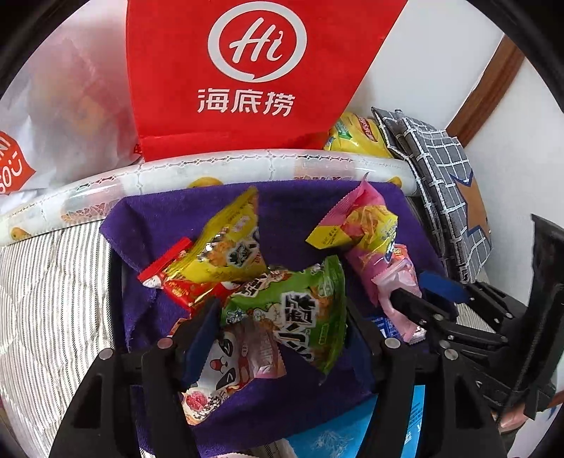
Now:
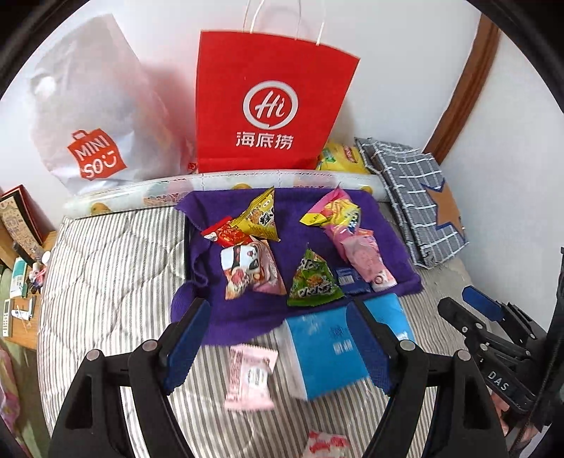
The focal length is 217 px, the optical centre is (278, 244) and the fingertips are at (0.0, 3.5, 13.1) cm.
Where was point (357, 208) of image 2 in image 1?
[396, 220]
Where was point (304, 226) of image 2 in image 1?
[313, 252]
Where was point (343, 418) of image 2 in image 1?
out of view
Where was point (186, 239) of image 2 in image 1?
[117, 288]
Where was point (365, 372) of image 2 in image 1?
out of view
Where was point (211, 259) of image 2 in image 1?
[160, 319]
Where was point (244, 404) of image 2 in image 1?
out of view
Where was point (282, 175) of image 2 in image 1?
[276, 160]
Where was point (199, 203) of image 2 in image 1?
[136, 218]
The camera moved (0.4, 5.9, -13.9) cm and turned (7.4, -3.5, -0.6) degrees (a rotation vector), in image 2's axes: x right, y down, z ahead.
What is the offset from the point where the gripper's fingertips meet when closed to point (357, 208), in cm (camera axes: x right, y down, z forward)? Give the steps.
In image 1: (396, 220)
Lens distortion: too large to triangulate
Estimated depth ≈ 32.1 cm
Right of the camera ≈ 12.3 cm
Down from the camera ≈ -5.8 cm
From the fingertips = (right, down, depth) - fingertips = (12.3, -5.8, 32.1) - (0.0, 3.5, 13.1) = (12.3, -9.3, 19.0) cm
Between the fingers? no
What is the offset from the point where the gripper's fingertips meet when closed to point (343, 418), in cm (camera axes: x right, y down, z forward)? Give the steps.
In image 1: out of view, so can't triangulate
Estimated depth ≈ 19.5 cm
Right of the camera ≈ 8.0 cm
Down from the camera ≈ 21.4 cm
From the fingertips = (right, down, depth) - fingertips = (8.0, 21.4, 19.5) - (0.0, 3.5, 13.1) = (8.0, 17.9, 6.4) cm
Between the fingers? no
